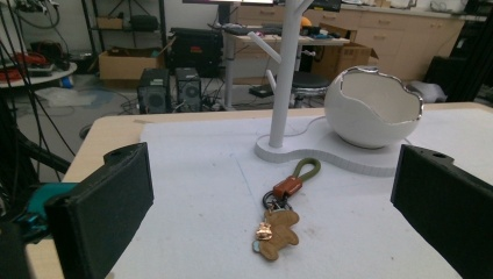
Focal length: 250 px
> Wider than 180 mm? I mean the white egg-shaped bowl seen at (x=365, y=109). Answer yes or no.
no
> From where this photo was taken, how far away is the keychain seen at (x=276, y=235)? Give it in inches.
9.4 in
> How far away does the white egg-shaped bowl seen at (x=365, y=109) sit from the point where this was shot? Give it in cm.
33.2 cm
